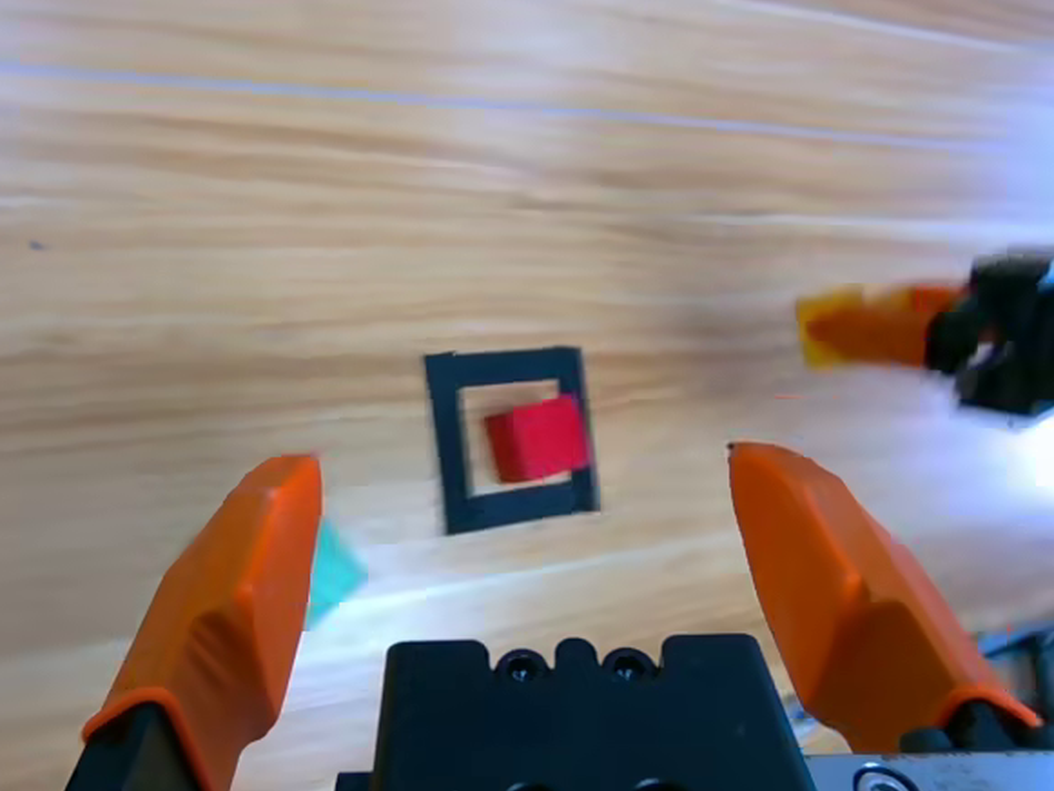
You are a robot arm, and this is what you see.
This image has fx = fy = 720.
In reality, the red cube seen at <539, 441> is 2.2 in wide.
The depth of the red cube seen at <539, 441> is 15.1 in.
